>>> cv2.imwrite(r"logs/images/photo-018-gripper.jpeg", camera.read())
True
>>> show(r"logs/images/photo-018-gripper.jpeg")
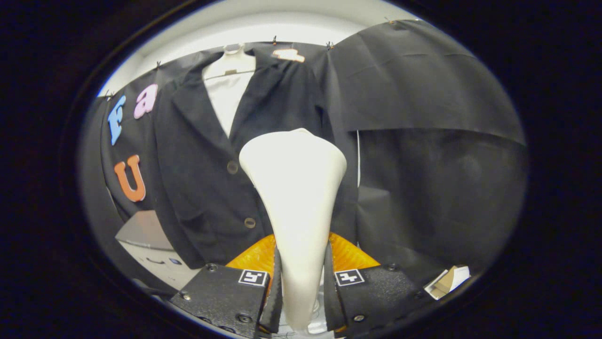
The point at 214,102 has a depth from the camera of 25 cm.
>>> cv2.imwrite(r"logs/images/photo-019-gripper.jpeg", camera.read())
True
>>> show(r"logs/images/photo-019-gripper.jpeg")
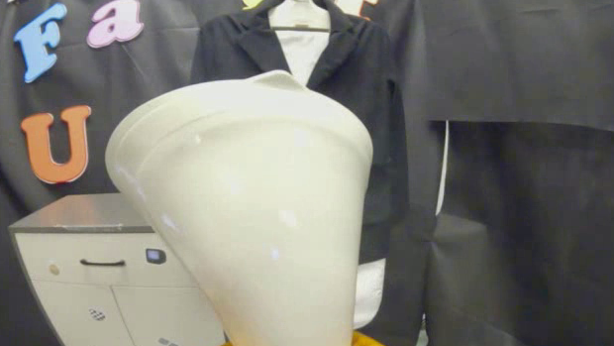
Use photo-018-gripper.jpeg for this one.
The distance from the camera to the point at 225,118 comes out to 27 cm.
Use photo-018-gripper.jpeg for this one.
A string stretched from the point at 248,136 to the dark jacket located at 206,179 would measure 13 cm.
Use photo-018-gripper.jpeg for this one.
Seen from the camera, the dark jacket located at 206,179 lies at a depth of 26 cm.
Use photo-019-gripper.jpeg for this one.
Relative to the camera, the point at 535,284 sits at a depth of 60 cm.
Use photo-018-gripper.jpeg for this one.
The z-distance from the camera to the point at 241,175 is 29 cm.
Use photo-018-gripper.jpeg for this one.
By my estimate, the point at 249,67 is 28 cm from the camera.
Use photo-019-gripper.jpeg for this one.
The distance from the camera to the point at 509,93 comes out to 60 cm.
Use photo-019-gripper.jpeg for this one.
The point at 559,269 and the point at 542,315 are 16 cm apart.
